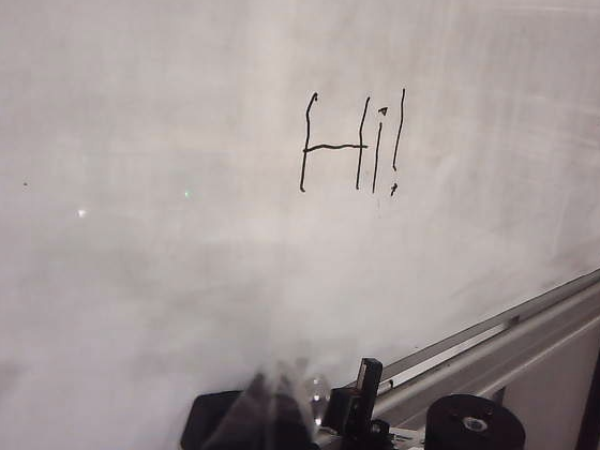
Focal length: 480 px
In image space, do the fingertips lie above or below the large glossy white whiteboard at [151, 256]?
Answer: below
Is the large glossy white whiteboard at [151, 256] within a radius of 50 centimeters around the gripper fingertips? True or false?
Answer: true
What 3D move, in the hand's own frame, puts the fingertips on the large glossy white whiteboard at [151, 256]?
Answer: 11.3 centimeters to the left, 13.4 centimeters down, 22.5 centimeters forward
